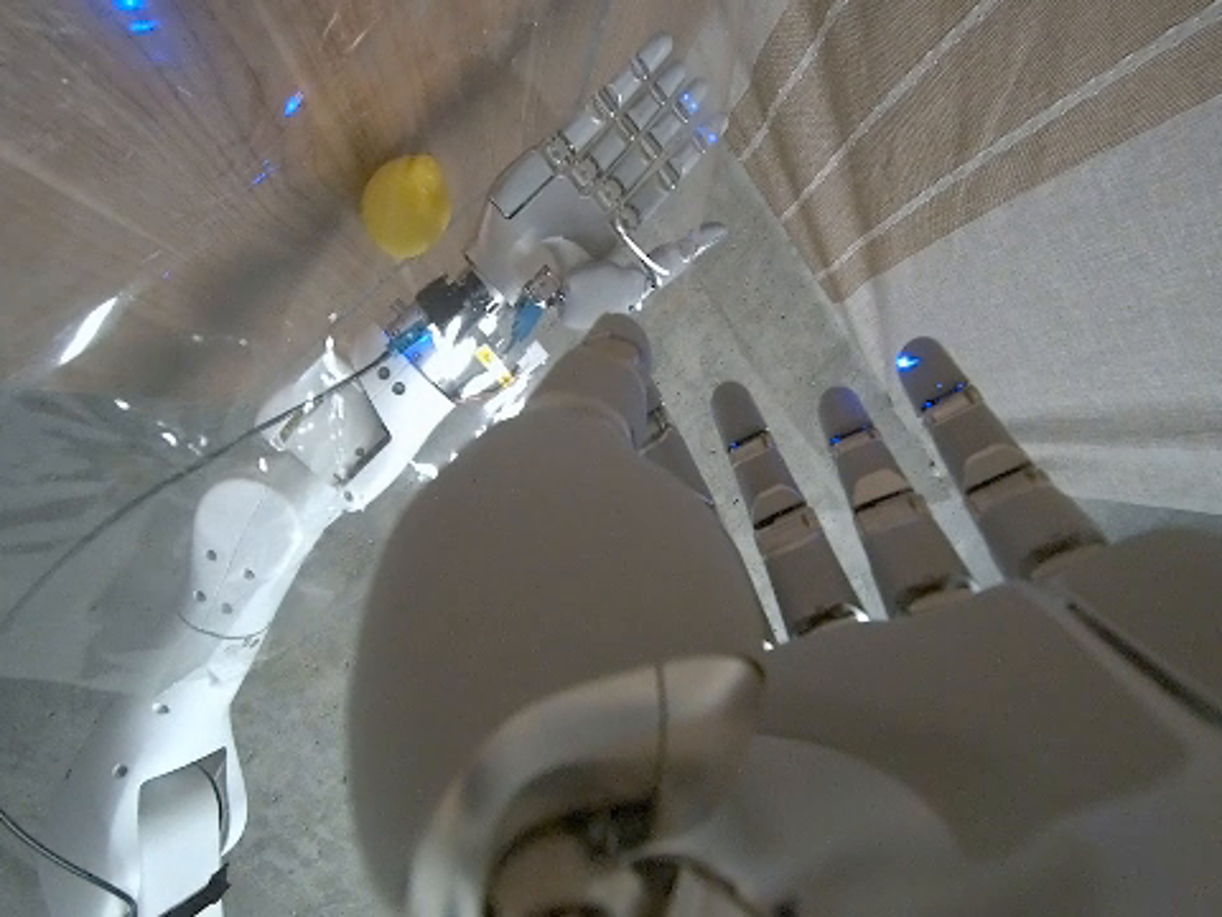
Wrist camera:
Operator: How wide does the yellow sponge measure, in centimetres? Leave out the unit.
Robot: 6.2
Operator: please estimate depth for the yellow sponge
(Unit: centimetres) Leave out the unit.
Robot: 39.6
